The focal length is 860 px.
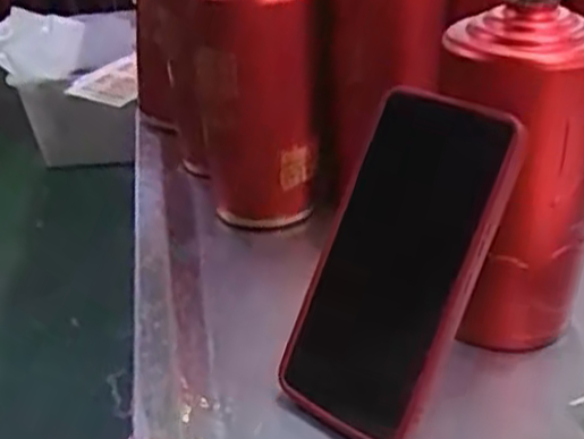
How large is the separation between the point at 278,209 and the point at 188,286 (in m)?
0.093

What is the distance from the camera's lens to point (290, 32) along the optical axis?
0.549 m

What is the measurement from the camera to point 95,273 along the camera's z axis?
173.3 cm

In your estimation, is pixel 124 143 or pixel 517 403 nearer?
pixel 517 403

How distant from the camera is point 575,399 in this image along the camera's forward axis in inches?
17.41

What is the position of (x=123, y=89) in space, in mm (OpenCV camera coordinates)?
(-163, -126, 818)

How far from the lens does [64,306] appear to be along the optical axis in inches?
67.80

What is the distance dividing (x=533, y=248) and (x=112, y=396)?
1.142m

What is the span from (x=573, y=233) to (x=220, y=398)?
203mm

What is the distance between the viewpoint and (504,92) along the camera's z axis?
436 millimetres

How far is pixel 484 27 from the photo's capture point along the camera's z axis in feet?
1.450

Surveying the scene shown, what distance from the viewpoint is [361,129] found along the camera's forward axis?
64.2cm

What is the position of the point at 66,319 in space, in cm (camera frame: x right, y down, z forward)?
(-45.1, 20.0, 169.0)

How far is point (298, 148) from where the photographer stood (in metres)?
0.584

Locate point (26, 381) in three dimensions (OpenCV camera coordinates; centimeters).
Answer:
(-54.6, 33.4, 173.5)

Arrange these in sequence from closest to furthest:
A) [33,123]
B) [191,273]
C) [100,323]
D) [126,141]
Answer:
[191,273] → [100,323] → [126,141] → [33,123]

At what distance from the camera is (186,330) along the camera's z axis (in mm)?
503

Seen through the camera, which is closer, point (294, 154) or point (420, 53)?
point (420, 53)

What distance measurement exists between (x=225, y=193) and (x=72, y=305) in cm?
117.6

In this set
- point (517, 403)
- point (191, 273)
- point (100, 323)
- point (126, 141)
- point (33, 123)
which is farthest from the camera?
point (33, 123)

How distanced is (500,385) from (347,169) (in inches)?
11.01

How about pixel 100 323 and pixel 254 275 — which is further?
pixel 100 323

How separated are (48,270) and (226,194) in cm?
130.8
